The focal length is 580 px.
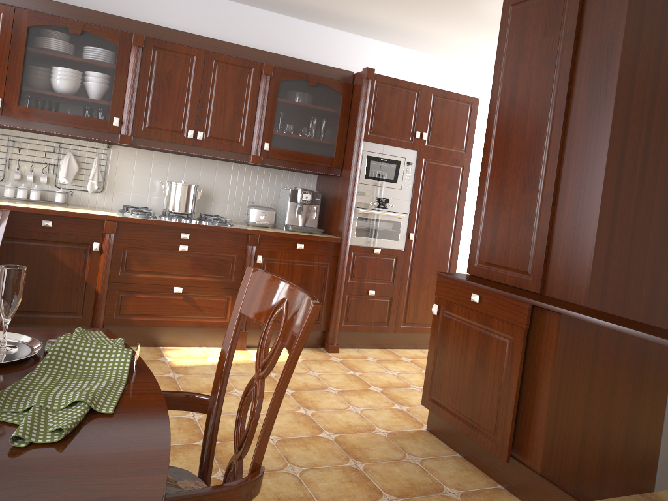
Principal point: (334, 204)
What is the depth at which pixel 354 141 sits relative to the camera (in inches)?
161

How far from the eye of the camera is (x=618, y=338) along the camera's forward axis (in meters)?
2.36

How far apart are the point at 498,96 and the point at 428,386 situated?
1.47 m

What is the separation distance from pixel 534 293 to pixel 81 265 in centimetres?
256

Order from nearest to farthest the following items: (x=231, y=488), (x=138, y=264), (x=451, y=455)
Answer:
(x=231, y=488) < (x=451, y=455) < (x=138, y=264)

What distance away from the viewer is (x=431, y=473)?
242cm

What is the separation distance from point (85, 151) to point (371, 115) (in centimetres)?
201

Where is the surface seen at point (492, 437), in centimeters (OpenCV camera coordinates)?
(66, 97, 240)

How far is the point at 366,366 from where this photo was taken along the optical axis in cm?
387

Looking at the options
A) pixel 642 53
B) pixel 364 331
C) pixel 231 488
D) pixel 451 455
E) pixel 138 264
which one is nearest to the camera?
pixel 231 488

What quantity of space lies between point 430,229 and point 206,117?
1886 millimetres

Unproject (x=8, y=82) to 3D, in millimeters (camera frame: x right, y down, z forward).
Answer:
(-1877, -702, 3321)

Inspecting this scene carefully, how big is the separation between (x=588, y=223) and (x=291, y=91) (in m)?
2.35

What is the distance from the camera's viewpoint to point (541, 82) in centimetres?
260

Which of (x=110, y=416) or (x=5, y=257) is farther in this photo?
(x=5, y=257)

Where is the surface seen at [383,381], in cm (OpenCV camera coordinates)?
(31, 110, 358)

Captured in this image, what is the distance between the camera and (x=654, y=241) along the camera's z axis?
7.93 feet

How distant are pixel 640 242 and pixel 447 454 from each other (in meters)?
1.26

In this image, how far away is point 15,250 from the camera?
3.29m

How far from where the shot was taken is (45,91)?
3.41 m

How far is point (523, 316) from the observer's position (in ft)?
7.60

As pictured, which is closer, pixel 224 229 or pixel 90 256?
pixel 90 256

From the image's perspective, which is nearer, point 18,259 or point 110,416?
point 110,416
